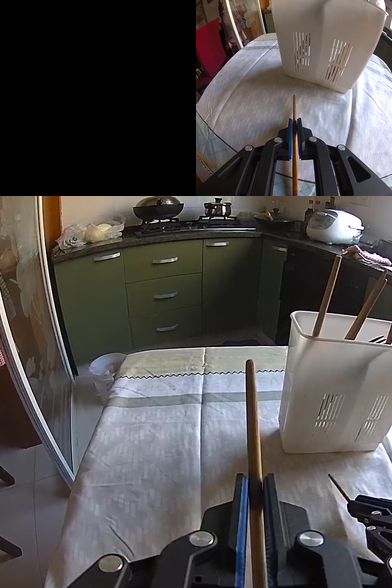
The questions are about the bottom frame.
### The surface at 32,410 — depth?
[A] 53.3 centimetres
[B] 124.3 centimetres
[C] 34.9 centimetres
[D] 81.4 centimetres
[D] 81.4 centimetres

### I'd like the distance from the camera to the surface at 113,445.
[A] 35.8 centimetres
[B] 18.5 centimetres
[A] 35.8 centimetres

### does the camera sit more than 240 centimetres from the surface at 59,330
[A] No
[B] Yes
[A] No

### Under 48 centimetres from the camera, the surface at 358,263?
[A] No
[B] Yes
[A] No

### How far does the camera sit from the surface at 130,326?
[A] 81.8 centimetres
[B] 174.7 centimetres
[B] 174.7 centimetres

